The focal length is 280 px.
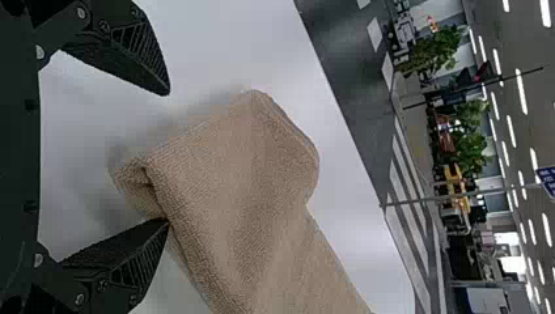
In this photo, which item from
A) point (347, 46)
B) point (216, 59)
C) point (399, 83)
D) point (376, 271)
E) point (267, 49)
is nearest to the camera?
point (216, 59)

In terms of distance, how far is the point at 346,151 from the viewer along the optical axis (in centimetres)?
52.4

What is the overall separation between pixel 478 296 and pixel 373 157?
555.0 cm

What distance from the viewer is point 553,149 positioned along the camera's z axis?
5993mm

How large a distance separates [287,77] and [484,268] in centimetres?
947.6

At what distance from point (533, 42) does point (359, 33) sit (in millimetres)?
3440

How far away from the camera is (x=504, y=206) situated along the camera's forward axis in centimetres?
1017.3

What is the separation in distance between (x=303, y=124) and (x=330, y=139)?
0.086 metres

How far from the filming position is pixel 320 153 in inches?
17.33

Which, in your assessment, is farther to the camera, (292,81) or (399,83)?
(399,83)

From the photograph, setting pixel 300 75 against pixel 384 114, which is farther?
pixel 384 114

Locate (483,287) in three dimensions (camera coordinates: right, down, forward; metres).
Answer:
(5.012, 3.203, 6.826)

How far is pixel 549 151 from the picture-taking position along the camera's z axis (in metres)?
6.267

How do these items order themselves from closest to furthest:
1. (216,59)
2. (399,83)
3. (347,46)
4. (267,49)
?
1. (216,59)
2. (267,49)
3. (347,46)
4. (399,83)

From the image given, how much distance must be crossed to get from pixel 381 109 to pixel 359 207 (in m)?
5.152

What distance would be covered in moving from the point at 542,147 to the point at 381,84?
4324 mm

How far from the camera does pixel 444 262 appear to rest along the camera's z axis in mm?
6878

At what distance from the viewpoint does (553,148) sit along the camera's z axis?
5.965m

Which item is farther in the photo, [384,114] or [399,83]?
[399,83]

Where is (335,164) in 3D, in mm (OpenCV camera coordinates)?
(98, 14, 480)

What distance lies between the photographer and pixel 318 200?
1.336ft

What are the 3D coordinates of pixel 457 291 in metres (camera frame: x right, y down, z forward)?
(4.455, 3.359, 6.951)

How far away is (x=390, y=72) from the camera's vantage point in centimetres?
717.6
